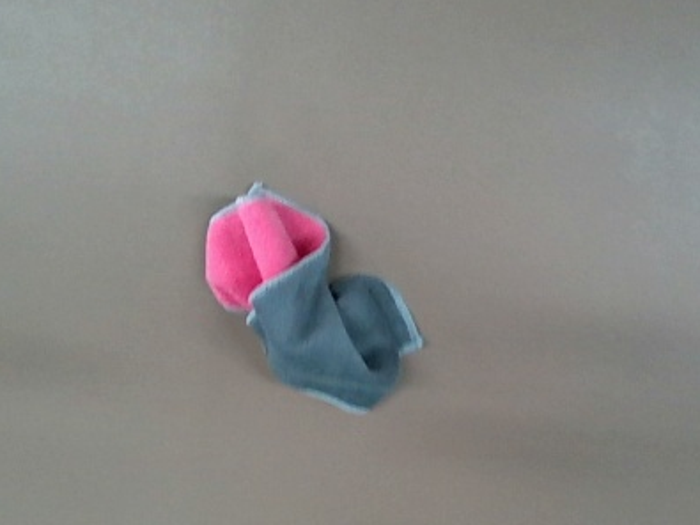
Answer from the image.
Input: please estimate depth for pixel column 348, row 243
Output: From where the picture was taken, pixel column 348, row 243 is about 525 mm away.
Input: For this image, determine the depth of pixel column 672, row 71.
Output: In camera coordinates, pixel column 672, row 71 has a depth of 505 mm.
Input: Please estimate how far pixel column 89, row 27 lies from pixel column 254, row 199.
Output: Taking depth into account, pixel column 89, row 27 and pixel column 254, row 199 are 168 mm apart.
Input: What depth does the camera see pixel column 410, row 454 at?
Output: Pixel column 410, row 454 appears at a camera distance of 548 mm.
Input: What's the depth of pixel column 89, row 27 in this frame?
Output: The estimated depth of pixel column 89, row 27 from the camera is 501 mm.
Input: What's the distance to pixel column 82, row 504 from the camera position?
Output: The distance from the camera to pixel column 82, row 504 comes out to 553 mm.
Input: Give me the range from the camera to pixel column 135, row 130.
Output: The camera is separated from pixel column 135, row 130 by 512 mm.
